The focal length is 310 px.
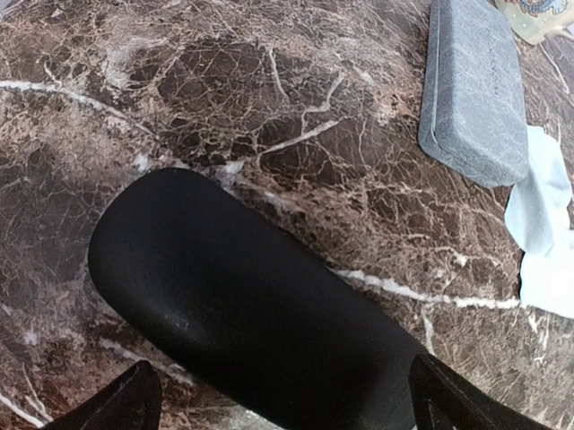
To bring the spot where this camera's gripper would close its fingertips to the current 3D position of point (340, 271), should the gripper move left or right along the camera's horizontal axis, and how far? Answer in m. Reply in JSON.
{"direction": "right", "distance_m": 0.026}

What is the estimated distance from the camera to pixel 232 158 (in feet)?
0.47

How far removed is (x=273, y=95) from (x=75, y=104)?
107 mm

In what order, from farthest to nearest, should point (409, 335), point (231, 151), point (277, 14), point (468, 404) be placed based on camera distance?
point (277, 14), point (231, 151), point (409, 335), point (468, 404)

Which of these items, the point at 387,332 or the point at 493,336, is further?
the point at 493,336

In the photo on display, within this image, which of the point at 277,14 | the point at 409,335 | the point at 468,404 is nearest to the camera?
the point at 468,404

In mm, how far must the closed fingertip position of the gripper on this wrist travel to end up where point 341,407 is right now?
25

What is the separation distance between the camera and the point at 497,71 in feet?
0.49

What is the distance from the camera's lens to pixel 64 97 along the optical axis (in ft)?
0.43

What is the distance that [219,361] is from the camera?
9.2cm

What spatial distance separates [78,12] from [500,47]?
28.6cm

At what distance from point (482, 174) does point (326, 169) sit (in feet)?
0.31

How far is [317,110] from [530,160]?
147 millimetres

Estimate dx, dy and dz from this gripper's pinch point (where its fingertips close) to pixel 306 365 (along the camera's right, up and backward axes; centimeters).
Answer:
(0.7, 0.3, -0.4)

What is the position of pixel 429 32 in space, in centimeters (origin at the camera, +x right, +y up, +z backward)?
(11.1, 13.6, -18.1)

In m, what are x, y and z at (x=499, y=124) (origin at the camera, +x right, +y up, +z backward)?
(0.124, 0.052, -0.138)

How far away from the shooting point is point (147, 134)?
136 millimetres

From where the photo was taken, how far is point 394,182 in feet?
0.51

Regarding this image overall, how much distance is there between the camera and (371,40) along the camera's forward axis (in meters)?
0.17

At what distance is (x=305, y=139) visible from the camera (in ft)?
0.49

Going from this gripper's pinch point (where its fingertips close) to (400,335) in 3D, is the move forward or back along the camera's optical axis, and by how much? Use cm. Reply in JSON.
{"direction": "forward", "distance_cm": 1.9}

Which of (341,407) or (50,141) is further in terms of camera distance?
(50,141)

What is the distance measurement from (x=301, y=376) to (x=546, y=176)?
0.25 meters

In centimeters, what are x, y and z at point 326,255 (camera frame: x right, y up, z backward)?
(2.2, -1.9, -14.3)

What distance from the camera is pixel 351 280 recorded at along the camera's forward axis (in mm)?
143

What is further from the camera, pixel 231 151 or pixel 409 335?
pixel 231 151

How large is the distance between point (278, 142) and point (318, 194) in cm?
3.2
